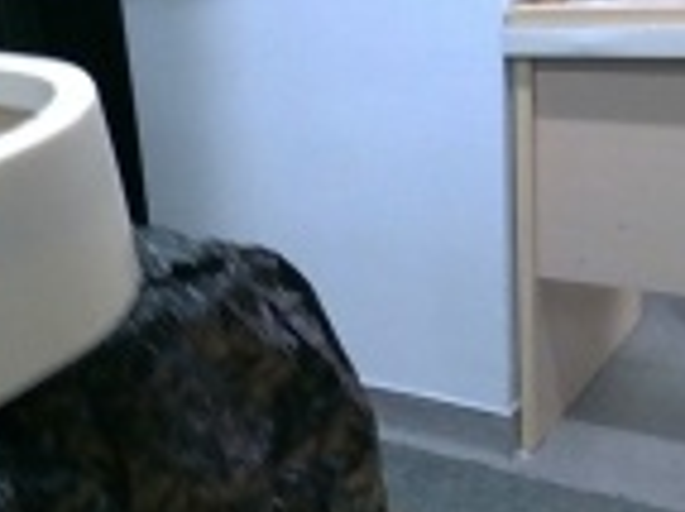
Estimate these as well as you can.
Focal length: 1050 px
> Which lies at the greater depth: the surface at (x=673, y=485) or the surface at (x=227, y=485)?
The surface at (x=673, y=485)
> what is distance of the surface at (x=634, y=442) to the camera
1.77 metres
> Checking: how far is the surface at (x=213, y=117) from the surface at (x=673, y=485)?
0.98 metres
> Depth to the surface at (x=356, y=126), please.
1.71 metres
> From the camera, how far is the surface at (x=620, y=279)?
1.61 metres
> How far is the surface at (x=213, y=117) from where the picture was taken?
1.86 metres
